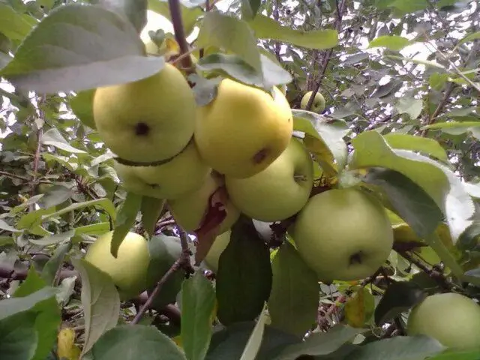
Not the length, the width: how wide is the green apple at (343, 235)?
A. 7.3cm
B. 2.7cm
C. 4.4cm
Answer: A.
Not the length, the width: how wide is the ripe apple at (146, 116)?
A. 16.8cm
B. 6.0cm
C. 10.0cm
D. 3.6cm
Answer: B.
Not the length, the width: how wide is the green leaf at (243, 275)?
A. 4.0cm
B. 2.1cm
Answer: A.
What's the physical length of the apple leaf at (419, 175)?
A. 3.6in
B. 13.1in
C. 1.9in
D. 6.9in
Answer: A.
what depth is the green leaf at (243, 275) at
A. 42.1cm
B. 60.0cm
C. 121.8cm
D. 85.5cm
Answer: B.
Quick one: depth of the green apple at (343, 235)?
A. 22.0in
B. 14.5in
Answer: A.
